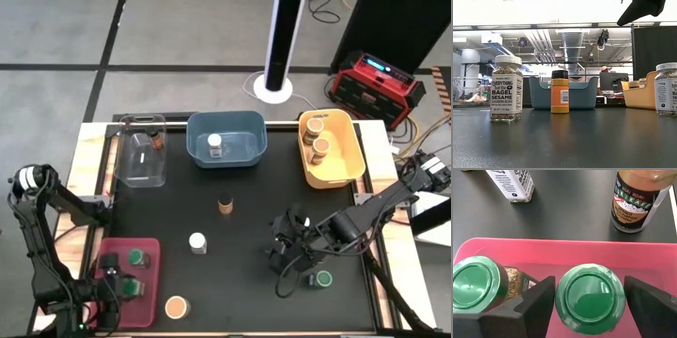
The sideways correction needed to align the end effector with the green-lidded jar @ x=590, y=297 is 2 mm left.
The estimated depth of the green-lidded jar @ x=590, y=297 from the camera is 87 mm.
